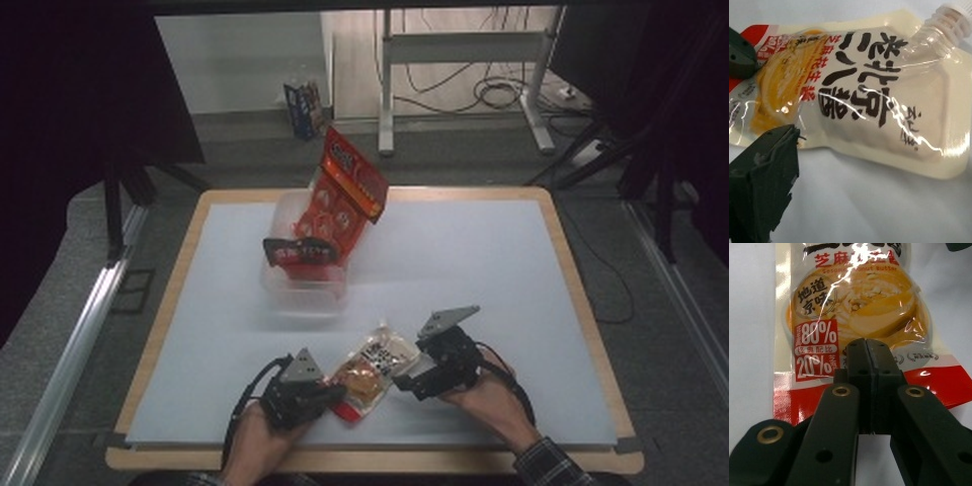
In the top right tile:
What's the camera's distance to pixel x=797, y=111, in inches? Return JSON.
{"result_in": 4.9}
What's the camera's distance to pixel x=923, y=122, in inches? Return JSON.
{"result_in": 4.1}
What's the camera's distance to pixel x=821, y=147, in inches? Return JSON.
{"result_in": 5.2}
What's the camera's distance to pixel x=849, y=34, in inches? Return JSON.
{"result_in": 5.3}
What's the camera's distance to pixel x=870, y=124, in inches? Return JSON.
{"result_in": 4.3}
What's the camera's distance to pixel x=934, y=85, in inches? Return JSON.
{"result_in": 4.3}
